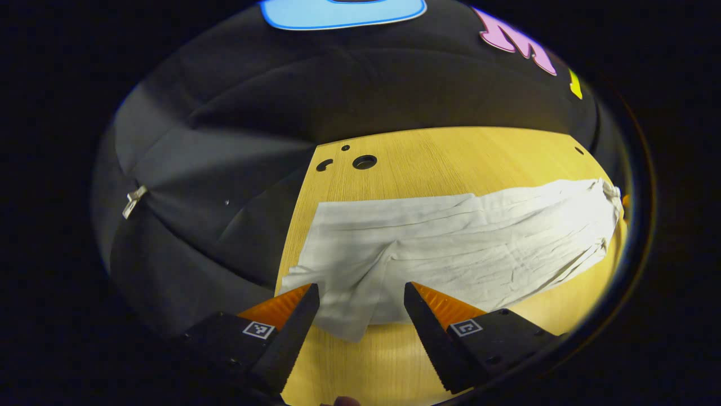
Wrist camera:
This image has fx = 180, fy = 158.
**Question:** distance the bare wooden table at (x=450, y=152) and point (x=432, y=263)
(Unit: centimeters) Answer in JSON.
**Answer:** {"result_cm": 28.1}

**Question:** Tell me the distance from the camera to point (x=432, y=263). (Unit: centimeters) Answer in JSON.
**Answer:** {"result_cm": 18.8}

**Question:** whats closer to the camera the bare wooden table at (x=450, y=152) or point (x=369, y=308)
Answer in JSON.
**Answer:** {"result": "point (x=369, y=308)"}

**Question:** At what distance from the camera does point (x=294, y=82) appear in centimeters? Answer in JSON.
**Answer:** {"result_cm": 27.2}

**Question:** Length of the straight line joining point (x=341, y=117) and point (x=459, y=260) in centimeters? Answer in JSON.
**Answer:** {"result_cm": 41.2}

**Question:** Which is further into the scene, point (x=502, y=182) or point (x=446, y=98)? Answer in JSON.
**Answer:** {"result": "point (x=446, y=98)"}

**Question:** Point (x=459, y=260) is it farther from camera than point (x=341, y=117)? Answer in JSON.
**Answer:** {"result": false}

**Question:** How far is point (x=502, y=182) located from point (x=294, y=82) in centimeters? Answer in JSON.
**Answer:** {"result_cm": 46.5}

